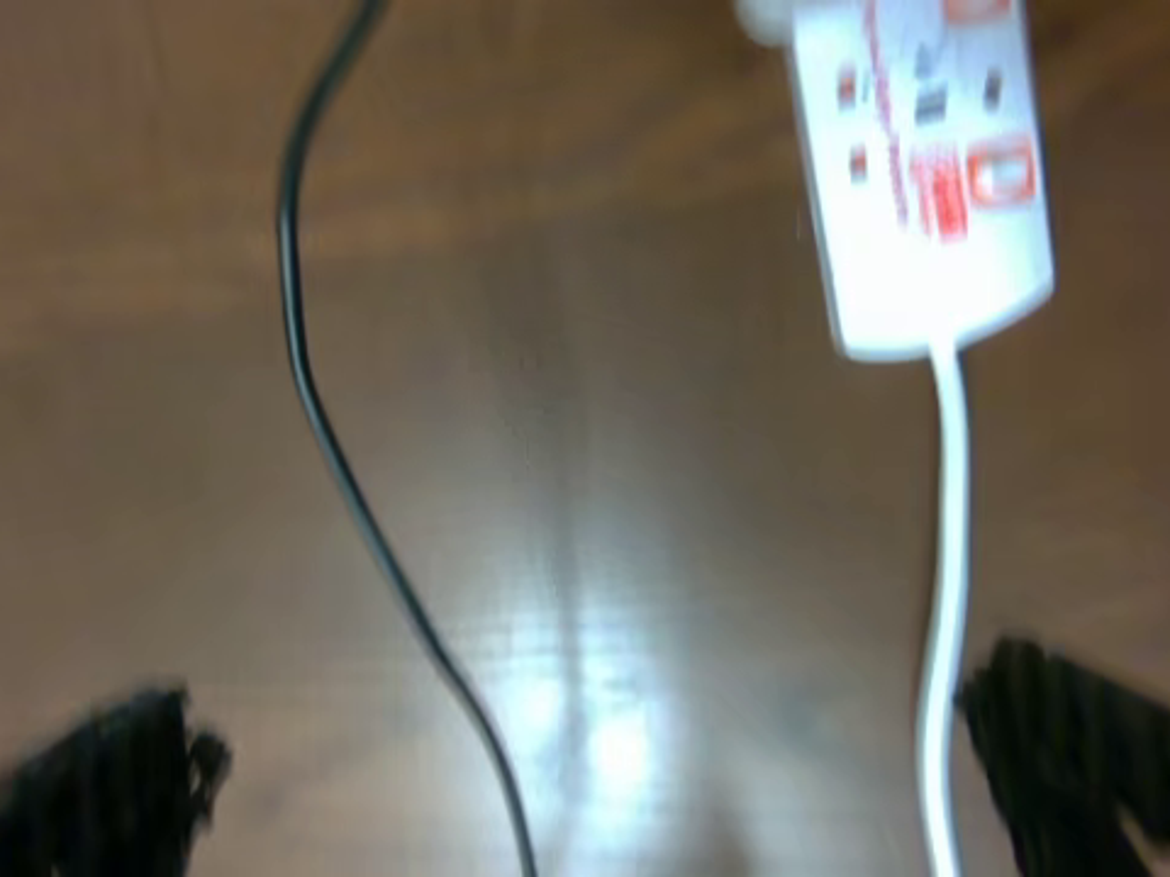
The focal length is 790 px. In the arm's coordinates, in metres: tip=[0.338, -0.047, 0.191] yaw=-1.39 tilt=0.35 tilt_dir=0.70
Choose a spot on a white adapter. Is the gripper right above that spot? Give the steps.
White adapter: pixel (912, 76)
Going straight down, the gripper lands at: (654, 463)
Gap right in the picture: about 0.076 m
Gap up in the picture: about 0.123 m
Picture right, in the arm's axes = (cos(yaw), sin(yaw)) = (cos(-1.39), sin(-1.39)) = (0.180, -0.984)
Picture up, in the arm's axes = (-sin(yaw), cos(yaw)) = (0.984, 0.180)
Move = gap right * picture right + gap up * picture up = 0.076 * (0.180, -0.984) + 0.123 * (0.984, 0.180) = (0.135, -0.053) m
Target = tip + move = (0.338, -0.047) + (0.135, -0.053) = (0.473, -0.100) m
Distance to move = sqrt(0.135^2 + (-0.053)^2) = 0.145 m
Lined up (within 0.02 m)? 0.145 >= 0.02, so no
